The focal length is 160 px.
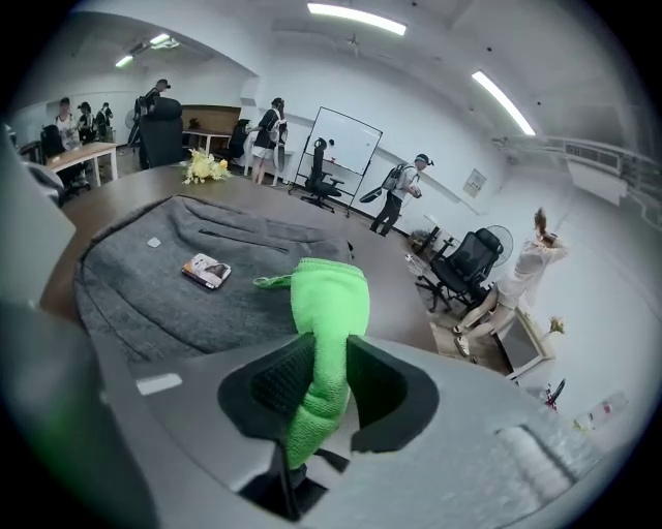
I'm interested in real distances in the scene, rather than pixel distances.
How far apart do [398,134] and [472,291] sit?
2930mm

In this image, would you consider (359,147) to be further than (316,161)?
Yes

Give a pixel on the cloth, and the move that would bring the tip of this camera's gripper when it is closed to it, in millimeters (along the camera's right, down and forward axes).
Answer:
(328, 310), offset (4, -17, 0)

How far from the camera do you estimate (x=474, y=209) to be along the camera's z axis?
274.4cm

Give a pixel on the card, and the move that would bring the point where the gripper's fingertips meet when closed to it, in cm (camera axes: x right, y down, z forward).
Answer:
[207, 271], offset (-16.8, -3.5, 7.9)

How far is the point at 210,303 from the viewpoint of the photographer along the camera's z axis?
16.1 cm

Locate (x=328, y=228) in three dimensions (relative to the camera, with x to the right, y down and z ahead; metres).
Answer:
(-0.012, -0.100, 0.519)

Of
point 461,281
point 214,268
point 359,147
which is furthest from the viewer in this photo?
point 359,147

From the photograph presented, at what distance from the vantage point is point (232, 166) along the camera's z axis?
2.826 meters

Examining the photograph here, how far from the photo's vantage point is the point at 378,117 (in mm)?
2231

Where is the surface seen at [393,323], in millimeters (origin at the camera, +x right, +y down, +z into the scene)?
(126, 134, 295)

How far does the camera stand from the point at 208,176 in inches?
19.31

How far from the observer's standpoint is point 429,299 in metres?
1.827

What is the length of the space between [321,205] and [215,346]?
8.879 feet

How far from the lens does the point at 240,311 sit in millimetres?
162

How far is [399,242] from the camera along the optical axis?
9.849 ft

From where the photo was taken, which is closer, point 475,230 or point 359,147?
point 359,147

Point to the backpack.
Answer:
(145, 294)

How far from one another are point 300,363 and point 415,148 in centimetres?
358.1

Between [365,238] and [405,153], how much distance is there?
119.40 inches
